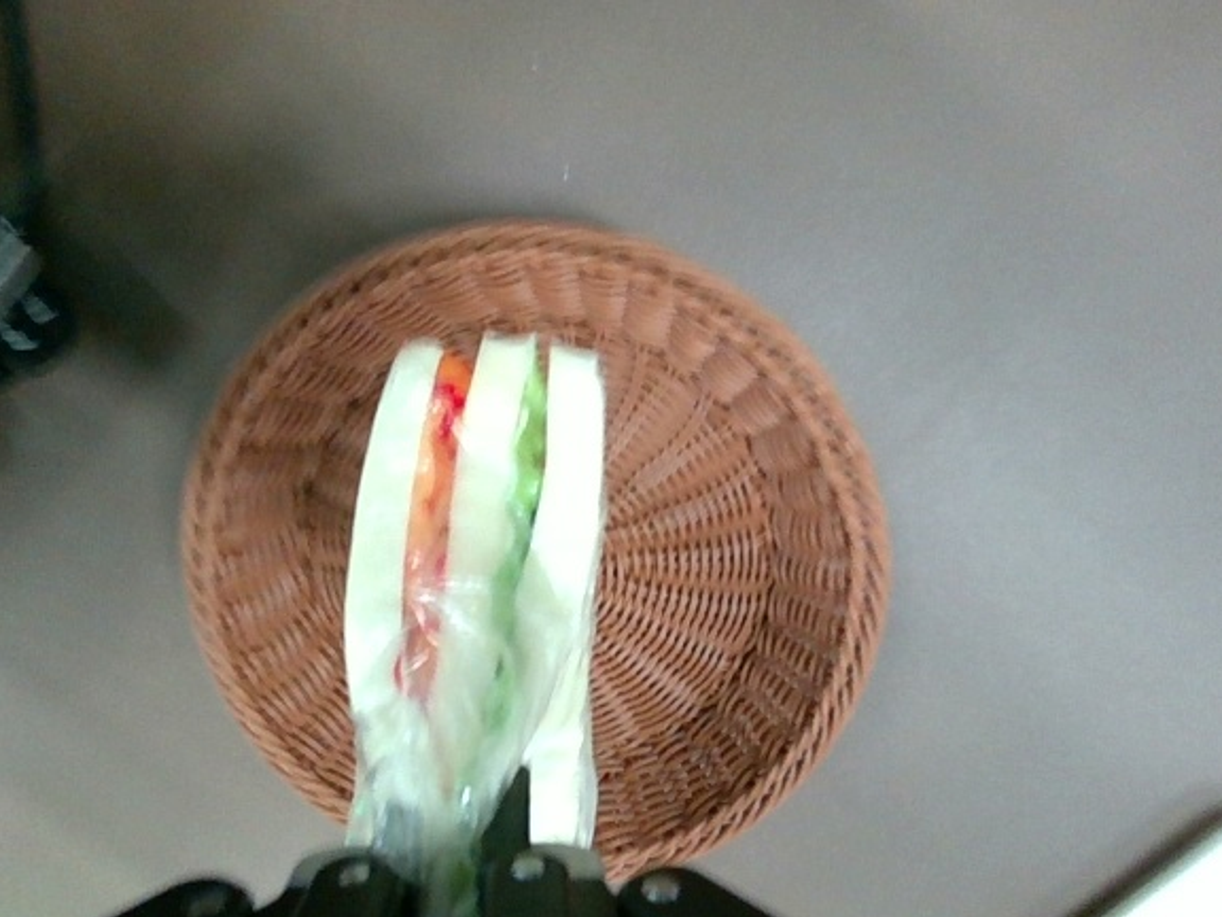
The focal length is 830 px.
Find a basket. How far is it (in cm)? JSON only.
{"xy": [745, 557], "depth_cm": 37.4}
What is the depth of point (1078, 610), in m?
0.390
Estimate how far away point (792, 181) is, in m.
0.341
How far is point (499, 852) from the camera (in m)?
0.122
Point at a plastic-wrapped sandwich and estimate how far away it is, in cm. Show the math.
Position in the image: (476, 535)
Edges: (349, 672), (587, 678)
Size in the image = sqrt((587 - 349)^2 + (678 - 672)^2) = 238 px
Physical size: about 4.4 cm
Depth = focal length * physical size / size in the image = 830 * 4.4 / 238 = 15.3 cm
